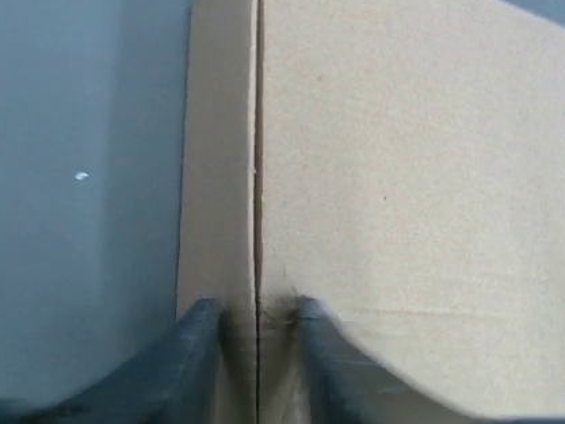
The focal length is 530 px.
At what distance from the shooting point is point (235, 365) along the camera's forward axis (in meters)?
0.138

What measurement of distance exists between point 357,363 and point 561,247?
0.141 m

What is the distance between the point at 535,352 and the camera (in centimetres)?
18.3

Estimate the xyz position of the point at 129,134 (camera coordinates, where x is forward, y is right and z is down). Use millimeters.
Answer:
(197, -58, -29)

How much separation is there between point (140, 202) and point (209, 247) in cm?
4.2

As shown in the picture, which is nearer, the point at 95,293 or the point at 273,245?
the point at 273,245

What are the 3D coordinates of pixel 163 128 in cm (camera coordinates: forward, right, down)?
(20.5, -4.6, -3.2)

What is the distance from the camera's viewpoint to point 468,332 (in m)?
0.171

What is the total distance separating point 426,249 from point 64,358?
12.3cm

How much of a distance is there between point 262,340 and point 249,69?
0.079m

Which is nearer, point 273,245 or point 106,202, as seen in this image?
point 273,245

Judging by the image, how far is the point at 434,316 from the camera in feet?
0.547

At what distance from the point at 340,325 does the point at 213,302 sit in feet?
0.123

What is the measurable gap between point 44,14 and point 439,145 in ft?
0.493

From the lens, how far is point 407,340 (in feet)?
0.524

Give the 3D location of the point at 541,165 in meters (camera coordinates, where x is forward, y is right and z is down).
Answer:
(0.209, 0.099, -0.017)

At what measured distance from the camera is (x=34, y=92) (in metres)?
0.184

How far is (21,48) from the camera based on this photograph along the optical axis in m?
0.186

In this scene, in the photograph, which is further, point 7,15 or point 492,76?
point 492,76

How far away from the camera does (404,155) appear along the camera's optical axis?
178 mm

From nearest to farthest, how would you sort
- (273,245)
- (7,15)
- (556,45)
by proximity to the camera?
(273,245), (7,15), (556,45)

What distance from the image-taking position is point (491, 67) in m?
0.210

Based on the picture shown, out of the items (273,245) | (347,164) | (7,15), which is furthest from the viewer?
(7,15)
